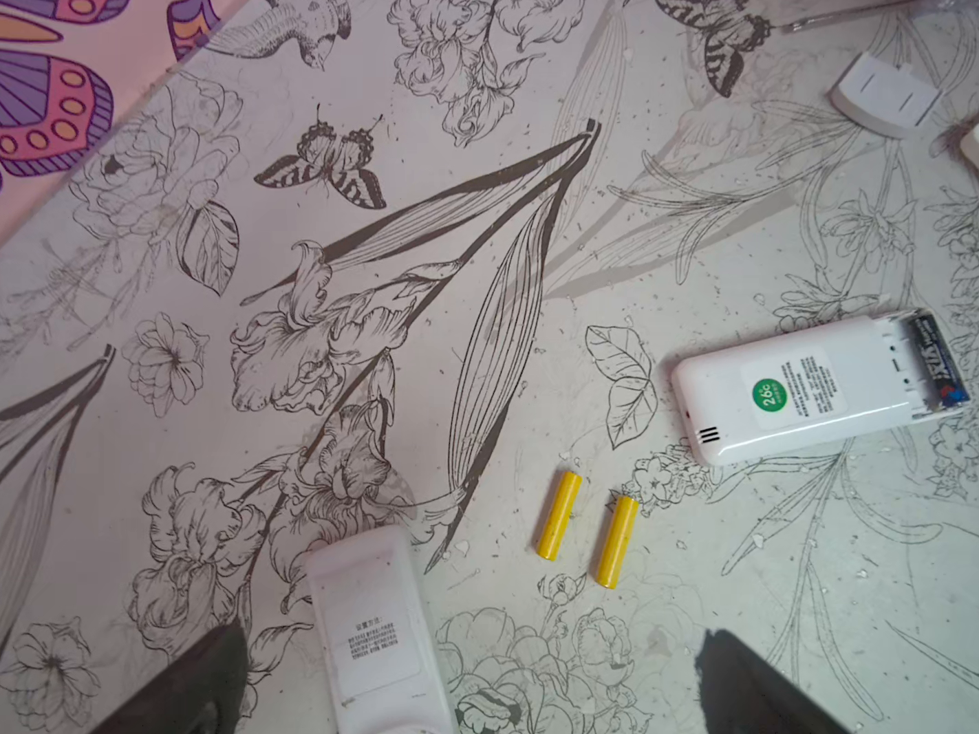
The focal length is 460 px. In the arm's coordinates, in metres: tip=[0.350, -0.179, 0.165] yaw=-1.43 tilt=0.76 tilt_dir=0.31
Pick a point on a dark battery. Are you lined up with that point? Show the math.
Dark battery: pixel (939, 364)
Where the gripper would land if lowered straight down: (509, 583)
Offset right in the picture ≈ 0.213 m
Offset up in the picture ≈ 0.096 m
Picture right, in the arm's axes = (cos(yaw), sin(yaw)) = (cos(-1.43), sin(-1.43)) = (0.140, -0.990)
Picture up, in the arm's axes = (-sin(yaw), cos(yaw)) = (0.990, 0.140)
Move = offset right × picture right + offset up × picture up = 0.213 × (0.140, -0.990) + 0.096 × (0.990, 0.140) = (0.125, -0.197) m
Target = tip + move = (0.350, -0.179) + (0.125, -0.197) = (0.475, -0.376) m
Distance to move = √(0.125² + (-0.197)²) = 0.233 m
Lined up (within 0.02 m)? 0.233 ≥ 0.02, so no
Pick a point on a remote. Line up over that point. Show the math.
Remote: pixel (799, 389)
Where the gripper would land if lowered straight down: (509, 583)
Offset right in the picture ≈ 0.147 m
Offset up in the picture ≈ 0.086 m
Picture right, in the arm's axes = (cos(yaw), sin(yaw)) = (cos(-1.43), sin(-1.43)) = (0.140, -0.990)
Picture up, in the arm's axes = (-sin(yaw), cos(yaw)) = (0.990, 0.140)
Move = offset right × picture right + offset up × picture up = 0.147 × (0.140, -0.990) + 0.086 × (0.990, 0.140) = (0.106, -0.133) m
Target = tip + move = (0.350, -0.179) + (0.106, -0.133) = (0.456, -0.312) m
Distance to move = √(0.106² + (-0.133)²) = 0.170 m
Lined up before moving (within 0.02 m)? 0.170 ≥ 0.02, so no
